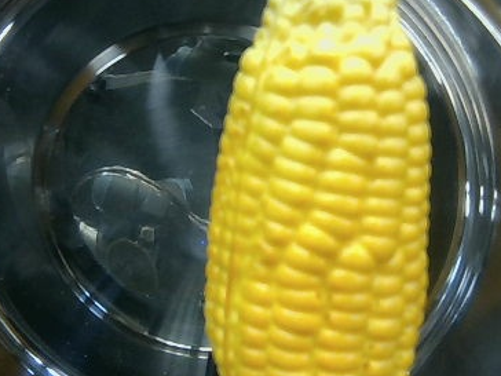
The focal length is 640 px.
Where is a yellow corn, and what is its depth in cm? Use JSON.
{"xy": [320, 229], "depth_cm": 11.5}
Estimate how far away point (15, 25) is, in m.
0.212
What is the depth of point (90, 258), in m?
0.253
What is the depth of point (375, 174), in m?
0.113
